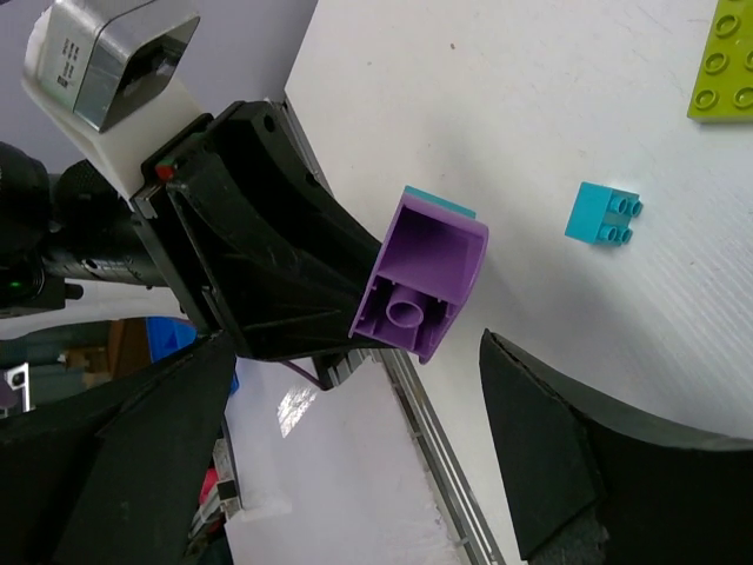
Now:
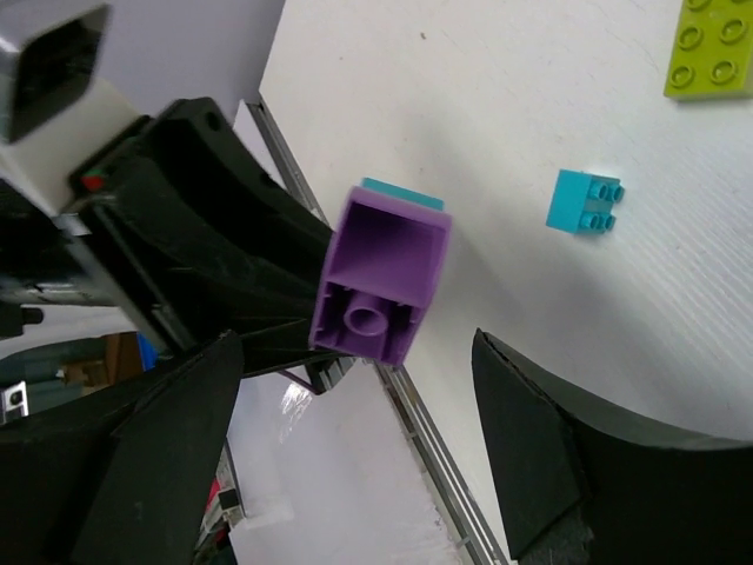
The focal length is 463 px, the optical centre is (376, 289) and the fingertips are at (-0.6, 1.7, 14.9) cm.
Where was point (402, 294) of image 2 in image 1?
[440, 291]
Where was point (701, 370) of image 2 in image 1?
[708, 382]
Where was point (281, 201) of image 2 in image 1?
[323, 201]
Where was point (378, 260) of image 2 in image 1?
[418, 260]
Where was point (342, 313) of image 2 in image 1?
[385, 305]
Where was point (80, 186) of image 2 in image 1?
[152, 174]
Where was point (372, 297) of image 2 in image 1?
[414, 292]
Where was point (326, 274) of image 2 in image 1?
[376, 269]
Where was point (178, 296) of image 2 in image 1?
[226, 280]
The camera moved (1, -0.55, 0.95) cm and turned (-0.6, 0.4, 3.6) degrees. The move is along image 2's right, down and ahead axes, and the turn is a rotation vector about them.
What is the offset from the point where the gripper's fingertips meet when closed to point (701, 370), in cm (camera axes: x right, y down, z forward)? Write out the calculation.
In image 1: (708, 382)
Lens distortion: small
With the camera's turn undone = (708, 382) rotated by (0.6, -0.4, -3.6) degrees = (708, 356)
Shift in y = 356 − 370 = -14 px
Pixels from centre = 356 − 289 = 67 px
Depth = (focal length × move down − pixels from centre × move ahead) ÷ shift = (463 × (-0.55) − 67 × 0.95) ÷ (-14) = (-254.65 − 63.65) ÷ (-14) = -318.3 ÷ (-14) = 22.7 cm
Right of the camera ≈ 16.2 cm
Down from the camera ≈ 4.0 cm
From the fingertips = (right, down, depth) − fingertips = (16.2, 4.0, 22.7) − (-0.6, 1.7, 14.9) = (16.8, 2.3, 7.8) cm
Between the fingers? no
